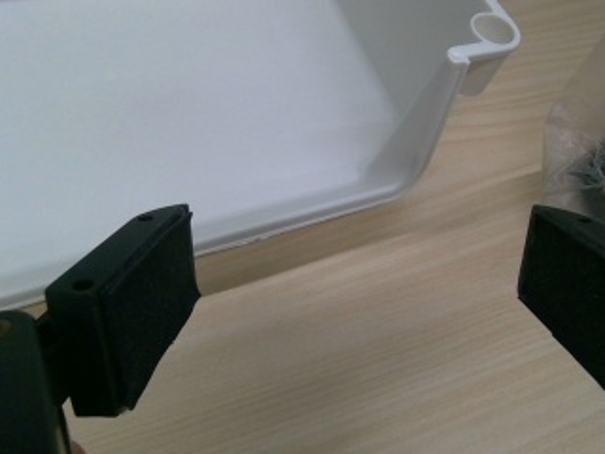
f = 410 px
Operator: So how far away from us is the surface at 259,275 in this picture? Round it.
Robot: Approx. 7 inches
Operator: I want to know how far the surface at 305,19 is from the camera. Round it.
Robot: Approx. 10 inches
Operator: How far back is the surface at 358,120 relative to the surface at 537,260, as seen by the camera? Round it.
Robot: Approx. 5 inches
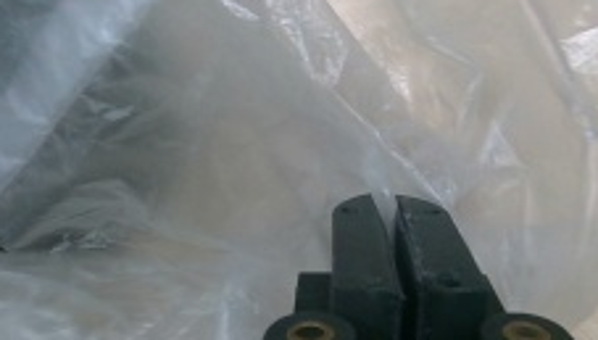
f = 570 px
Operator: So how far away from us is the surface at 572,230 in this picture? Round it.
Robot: Approx. 5 inches
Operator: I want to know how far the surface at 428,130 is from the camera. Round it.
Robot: Approx. 5 inches
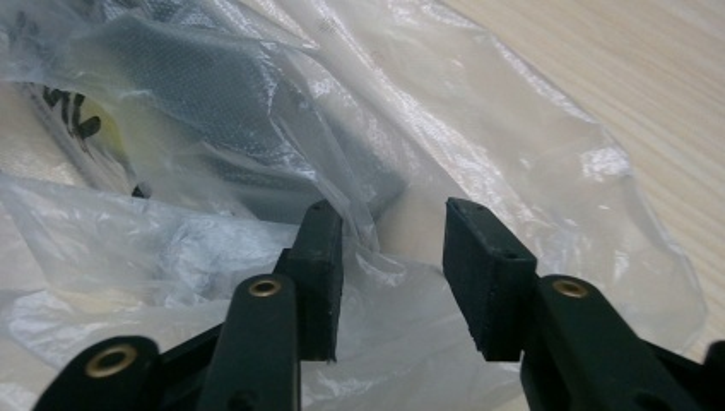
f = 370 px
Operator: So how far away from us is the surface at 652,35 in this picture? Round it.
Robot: Approx. 10 inches
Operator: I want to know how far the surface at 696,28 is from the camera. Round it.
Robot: Approx. 10 inches
